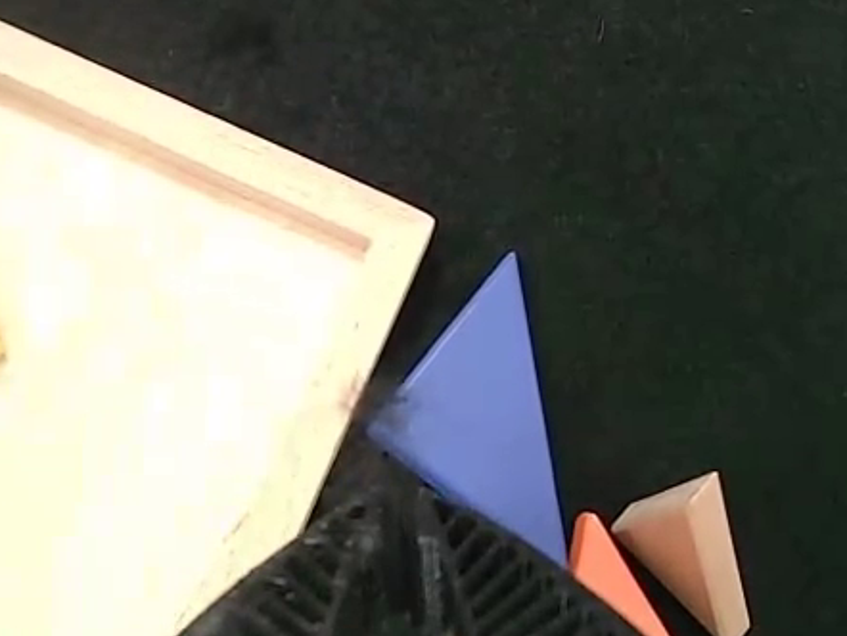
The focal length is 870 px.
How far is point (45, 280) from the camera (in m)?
0.17
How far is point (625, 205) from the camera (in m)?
0.20
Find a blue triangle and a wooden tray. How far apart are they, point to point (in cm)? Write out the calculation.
Blue triangle: pixel (466, 418), depth: about 16.7 cm
Wooden tray: pixel (194, 284), depth: about 17.2 cm
Difference across the image: about 6.0 cm
Depth difference = 17.2 - 16.7 = 0.5 cm
Straight-line distance = sqrt(difference across the image^2 + depth difference^2) = sqrt(6.0^2 + 0.5^2) = 6.0 cm
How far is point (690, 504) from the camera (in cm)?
14.6
